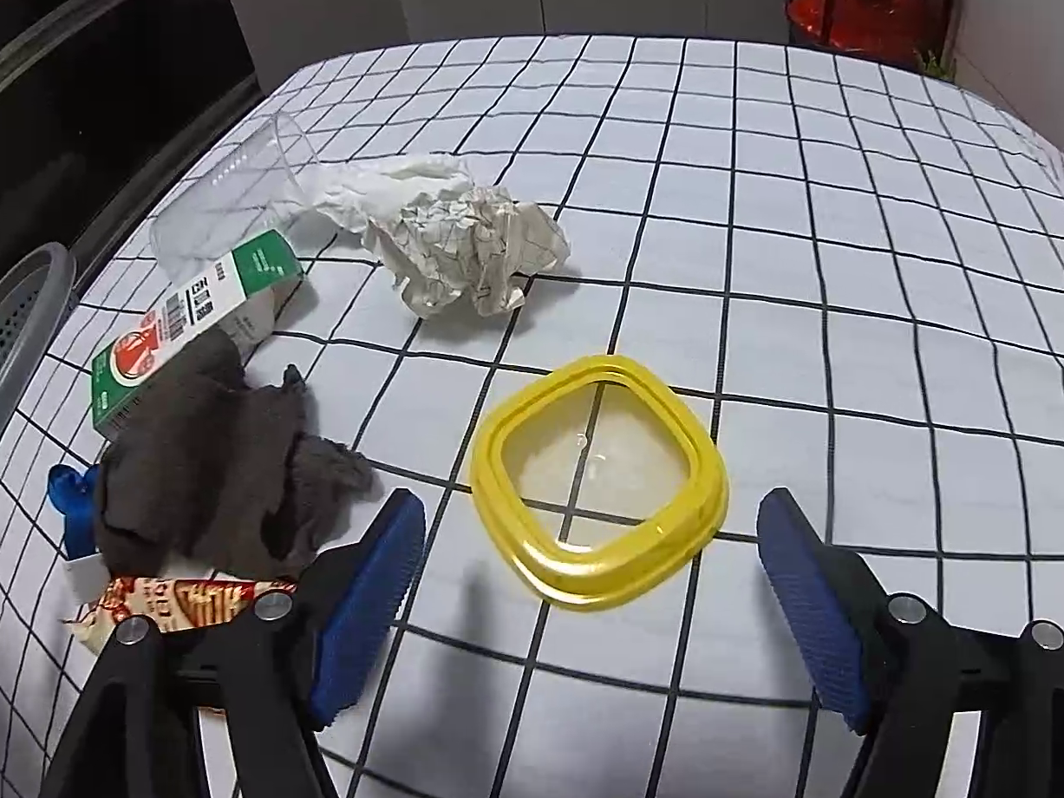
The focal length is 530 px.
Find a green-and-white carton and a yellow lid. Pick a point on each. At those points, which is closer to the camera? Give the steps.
Green-and-white carton: pixel (238, 291), depth ~ 19.3 cm
Yellow lid: pixel (576, 577), depth ~ 12.9 cm
Compare the depths: 12.9 < 19.3
Closer: yellow lid
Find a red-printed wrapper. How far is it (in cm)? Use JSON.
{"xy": [180, 605], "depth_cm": 10.6}
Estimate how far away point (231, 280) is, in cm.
19.8
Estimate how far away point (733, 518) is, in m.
0.151
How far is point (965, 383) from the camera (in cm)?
16.9
